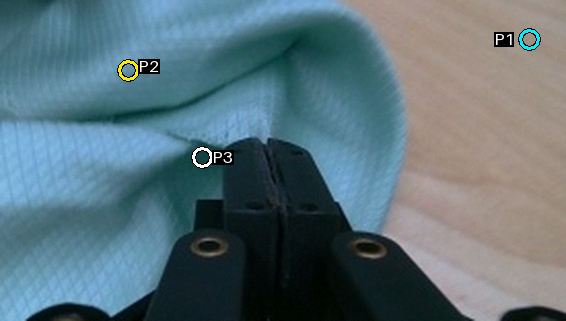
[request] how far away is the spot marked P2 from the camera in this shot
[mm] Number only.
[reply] 125
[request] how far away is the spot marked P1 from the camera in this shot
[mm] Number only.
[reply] 190
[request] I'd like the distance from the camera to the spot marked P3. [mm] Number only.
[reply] 108
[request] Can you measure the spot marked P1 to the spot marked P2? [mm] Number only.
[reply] 157
